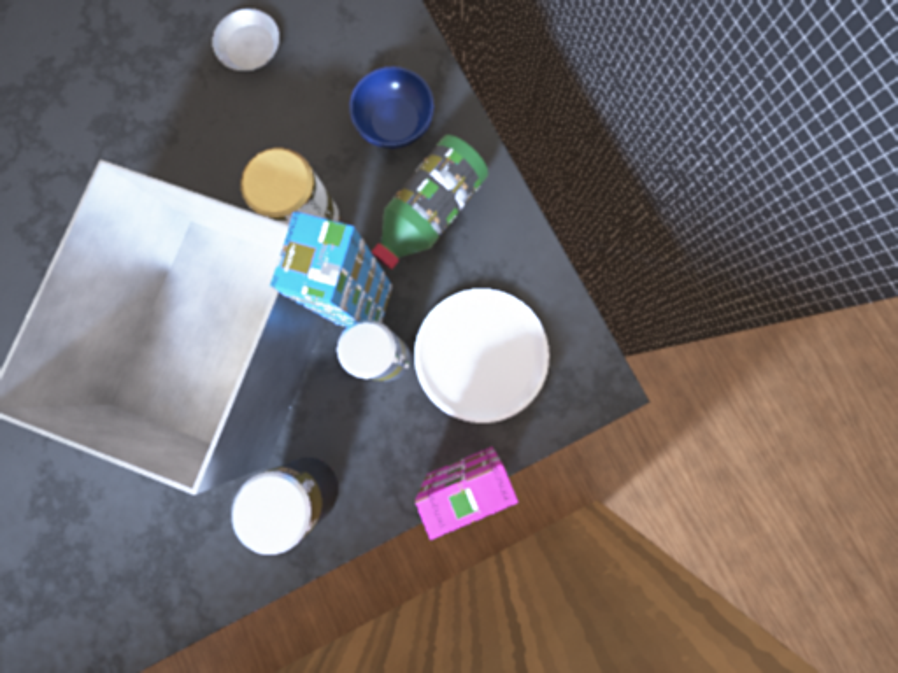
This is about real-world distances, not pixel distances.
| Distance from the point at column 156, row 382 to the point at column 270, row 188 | 0.28 m |
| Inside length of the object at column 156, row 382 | 0.24 m |
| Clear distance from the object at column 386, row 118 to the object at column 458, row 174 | 0.03 m |
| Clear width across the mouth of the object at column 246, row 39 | 0.08 m |
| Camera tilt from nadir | 7° |
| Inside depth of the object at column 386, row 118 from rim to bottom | 0.03 m |
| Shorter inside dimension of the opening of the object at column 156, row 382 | 0.20 m |
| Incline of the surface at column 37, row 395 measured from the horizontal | 90° |
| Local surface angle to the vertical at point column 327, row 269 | 90° |
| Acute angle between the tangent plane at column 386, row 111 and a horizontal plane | 1° |
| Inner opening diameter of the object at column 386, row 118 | 0.10 m |
